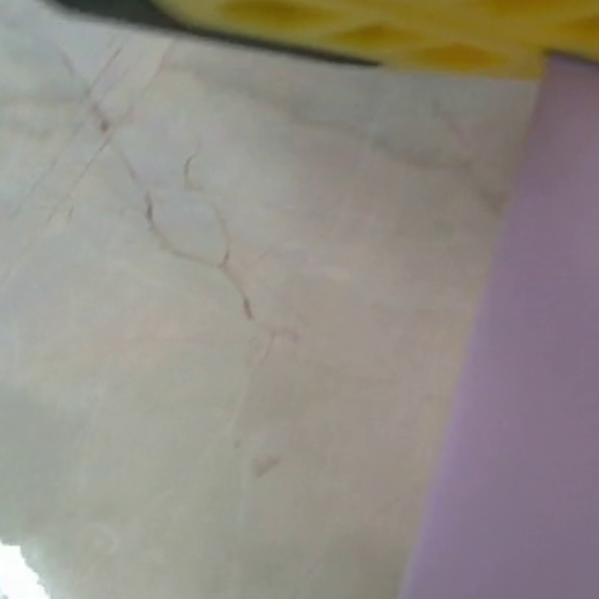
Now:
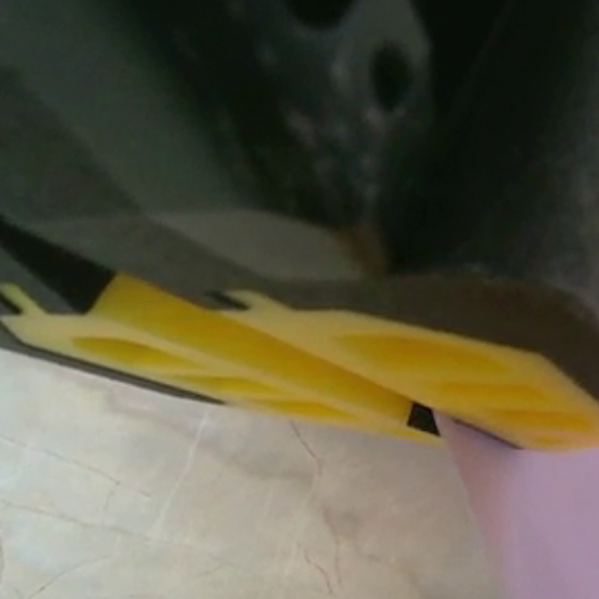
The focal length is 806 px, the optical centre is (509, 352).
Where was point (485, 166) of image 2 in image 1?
moved
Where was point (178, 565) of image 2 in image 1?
[364, 239]
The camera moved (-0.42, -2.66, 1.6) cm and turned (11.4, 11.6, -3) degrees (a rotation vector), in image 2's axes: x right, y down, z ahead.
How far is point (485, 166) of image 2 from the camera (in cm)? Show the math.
In image 1: it moved, so can't triangulate
Depth ≈ 4.2 cm
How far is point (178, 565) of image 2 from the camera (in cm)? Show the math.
In image 1: (364, 239)
Lens distortion: small
With the camera's turn undone = (364, 239) rotated by (-11.4, -11.6, 3) degrees = (191, 387)
Disparity in y = 387 - 565 = -178 px
Pixels from centre = 387 - 352 = 35 px
Depth = (focal length * move down - pixels from centre * move ahead) / disparity = (806 * (-2.66) - 35 * 1.6) / (-178) = (-2143.96 - 56) / (-178) = -2199.96 / (-178) = 12.4 cm
